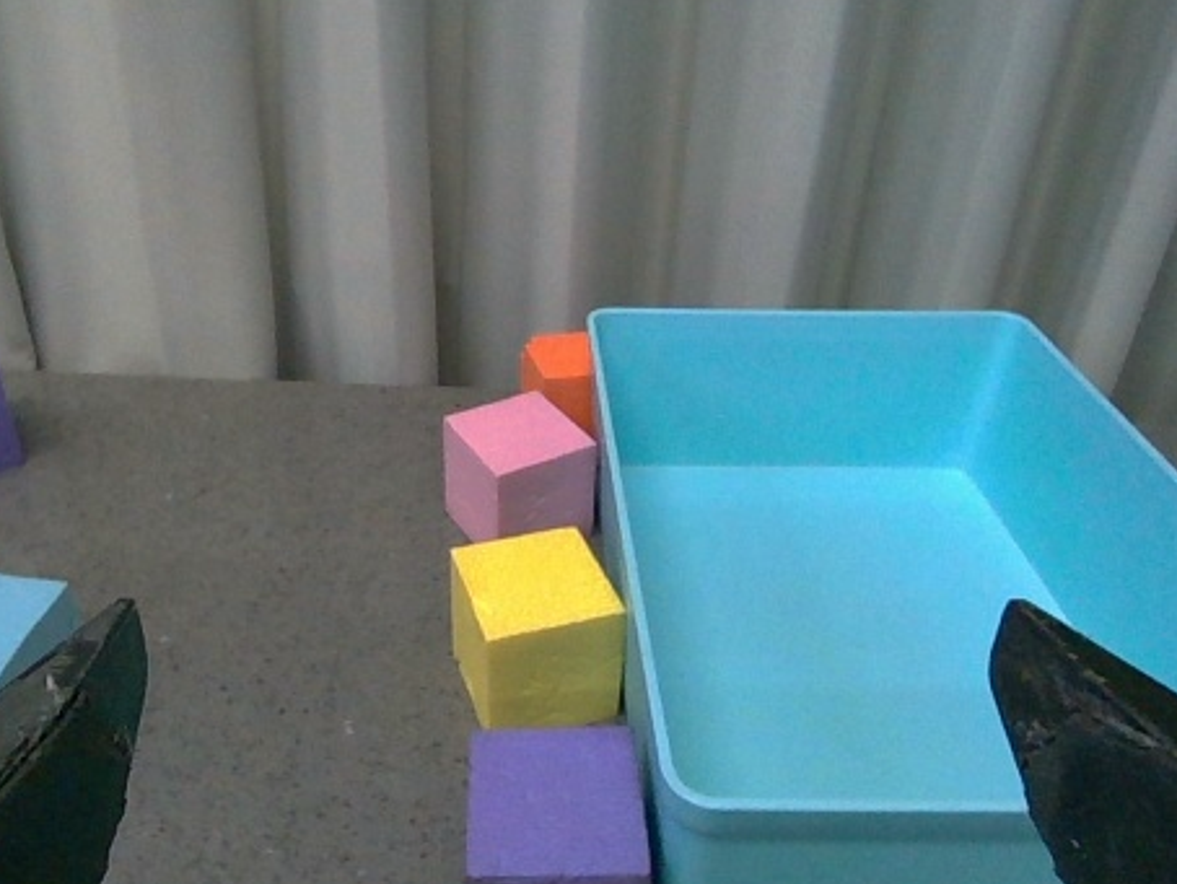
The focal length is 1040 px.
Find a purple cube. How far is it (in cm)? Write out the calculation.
Location: (556, 812)
Edges: (466, 859), (650, 852)
Apparent span = √((650 − 466)² + (859 − 852)²) = 184 px
Real span ≈ 5.8 cm
Distance from the camera = focal length × real span ÷ apparent span = 1040 × 5.8 ÷ 184 = 32.8 cm
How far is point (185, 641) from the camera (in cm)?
48.6
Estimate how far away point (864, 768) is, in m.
0.417
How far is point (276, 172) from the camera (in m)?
0.675
